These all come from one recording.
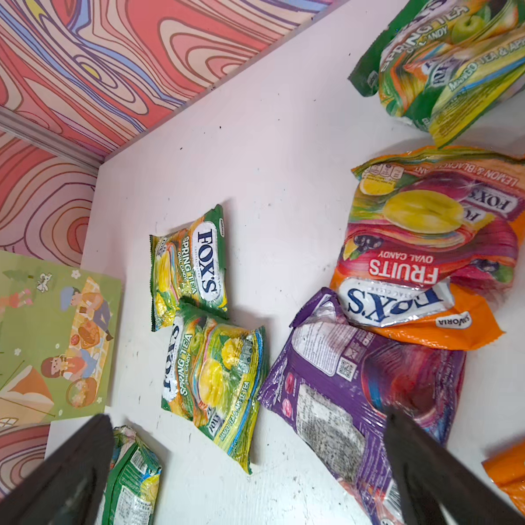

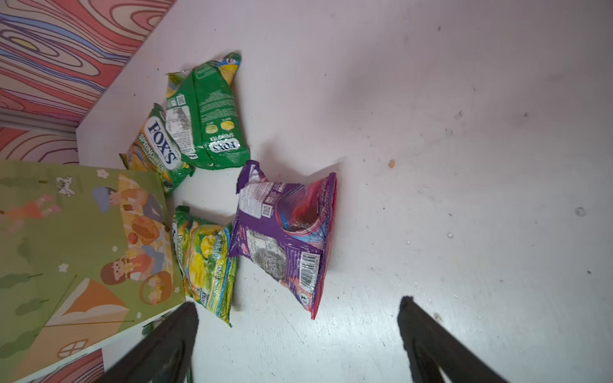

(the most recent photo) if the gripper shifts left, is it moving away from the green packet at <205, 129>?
No
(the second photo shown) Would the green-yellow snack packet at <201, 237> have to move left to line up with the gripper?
No
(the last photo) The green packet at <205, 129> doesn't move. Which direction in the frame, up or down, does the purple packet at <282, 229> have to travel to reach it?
Up
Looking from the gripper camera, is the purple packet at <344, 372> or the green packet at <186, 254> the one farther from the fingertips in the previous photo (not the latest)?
The green packet
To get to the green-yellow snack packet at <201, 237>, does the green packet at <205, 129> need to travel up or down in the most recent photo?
Down
